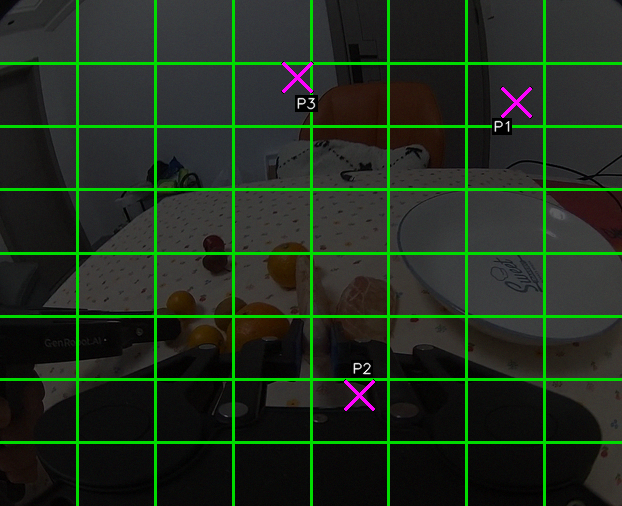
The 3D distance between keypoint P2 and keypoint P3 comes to 171.7 cm.
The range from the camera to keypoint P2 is 15.5 cm.
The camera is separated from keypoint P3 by 145.0 cm.
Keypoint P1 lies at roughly 103.9 cm from the camera.
